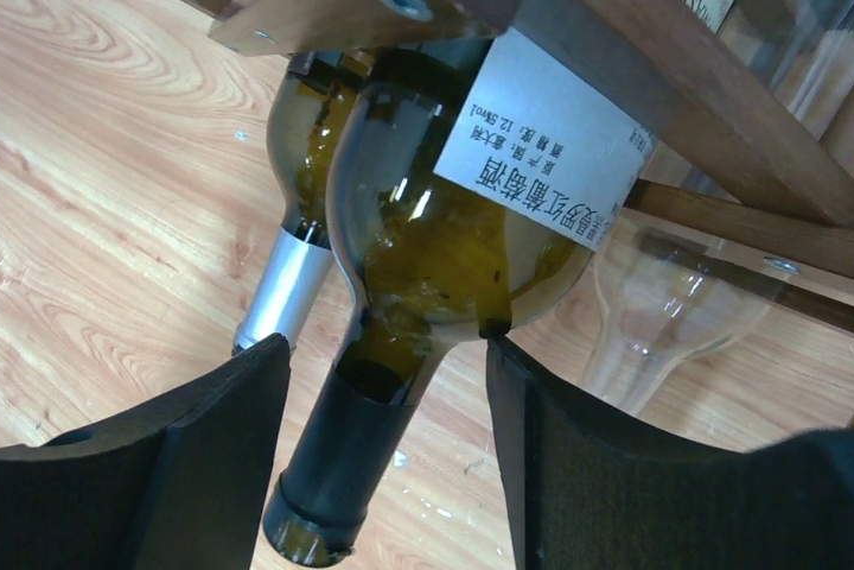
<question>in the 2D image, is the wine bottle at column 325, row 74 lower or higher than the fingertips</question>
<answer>Higher.</answer>
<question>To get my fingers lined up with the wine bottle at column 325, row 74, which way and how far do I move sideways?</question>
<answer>1.1 in left.</answer>
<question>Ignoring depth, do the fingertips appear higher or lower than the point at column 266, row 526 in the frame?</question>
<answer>Higher.</answer>
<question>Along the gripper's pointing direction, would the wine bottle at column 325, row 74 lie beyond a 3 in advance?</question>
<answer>yes</answer>
